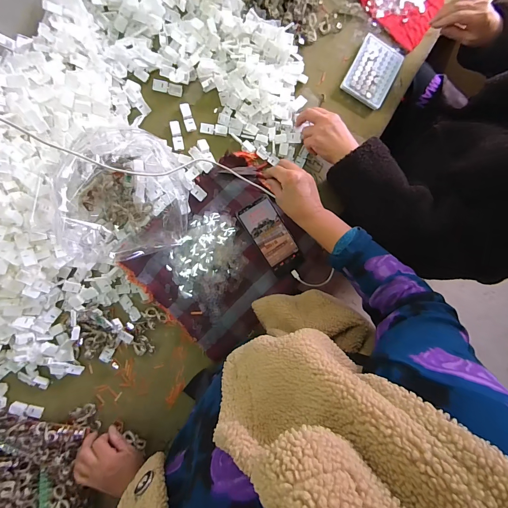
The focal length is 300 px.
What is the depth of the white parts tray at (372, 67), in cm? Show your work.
Edges: (388, 44), (358, 101)
True span parallel to the image plane ≈ 13.6 cm
Span in the image = √((388 - 358)² + (101 - 44)²) = 64 px
Depth = focal length · true span / span in the image = 300 · 13.6 / 64 = 63.8 cm
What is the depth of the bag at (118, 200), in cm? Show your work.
Edges: (54, 185), (192, 185)
True span parallel to the image plane ≈ 24.6 cm
Span in the image = 192 - 54 = 138 px
Depth = focal length · true span / span in the image = 300 · 24.6 / 138 = 53.5 cm
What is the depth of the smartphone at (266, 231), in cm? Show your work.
Edges: (251, 205), (293, 269)
True span parallel to the image plane ≈ 15.5 cm
Span in the image = √((293 - 251)² + (269 - 205)²) = 77 px
Depth = focal length · true span / span in the image = 300 · 15.5 / 77 = 60.4 cm
